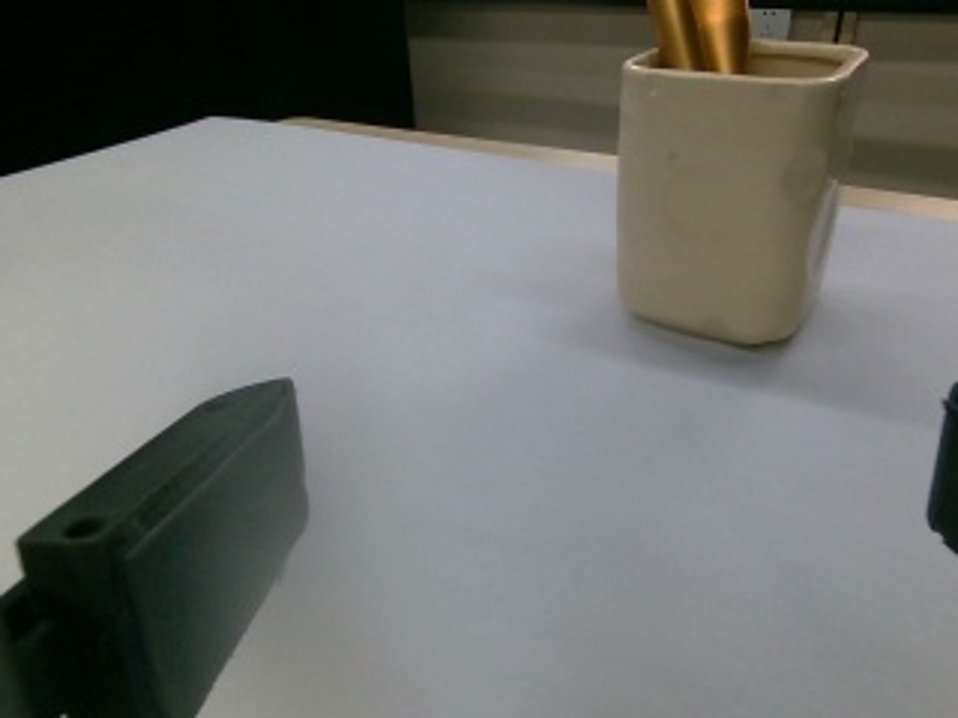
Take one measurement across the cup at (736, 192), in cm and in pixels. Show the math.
Physical size ≈ 10.4 cm
Opposite edges: (728, 342), (743, 76)
Size in pixels = √((743 - 728)² + (342 - 76)²) = 266 px
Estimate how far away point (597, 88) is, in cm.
155.6
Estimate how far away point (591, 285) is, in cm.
32.9
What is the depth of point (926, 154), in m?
1.343
